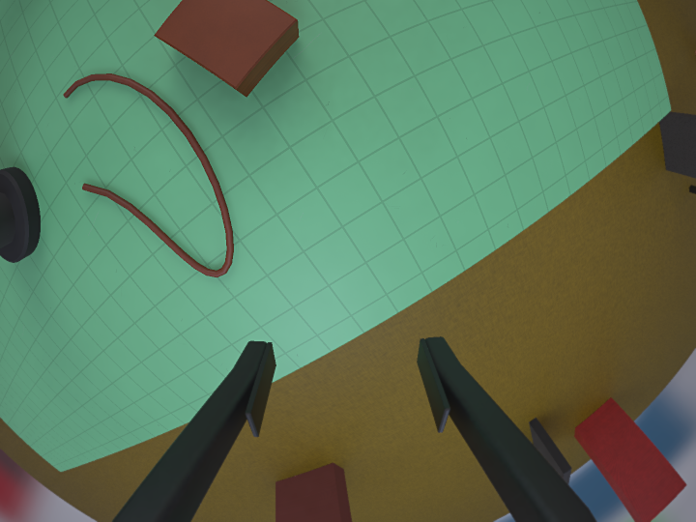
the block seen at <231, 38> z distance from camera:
5.1 inches
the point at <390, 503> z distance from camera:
65.0 inches
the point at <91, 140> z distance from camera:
6.3 inches
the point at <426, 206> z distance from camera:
8.6 inches
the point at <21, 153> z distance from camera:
5.7 inches
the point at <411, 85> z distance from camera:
7.2 inches
